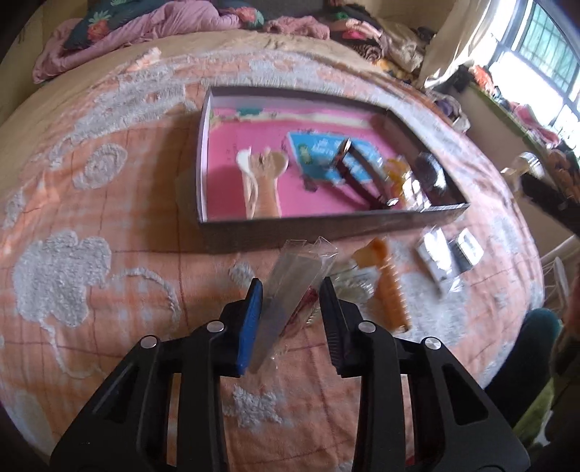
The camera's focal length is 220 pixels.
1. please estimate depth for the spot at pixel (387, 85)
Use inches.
About 21.4 inches.
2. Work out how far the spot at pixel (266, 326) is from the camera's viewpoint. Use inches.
Maybe 4.4 inches.
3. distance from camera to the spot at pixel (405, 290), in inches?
Estimated at 6.9 inches.
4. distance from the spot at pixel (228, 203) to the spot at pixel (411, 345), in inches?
6.5 inches
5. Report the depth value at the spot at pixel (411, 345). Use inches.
Approximately 2.7 inches.
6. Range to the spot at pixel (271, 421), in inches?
4.1 inches, roughly.
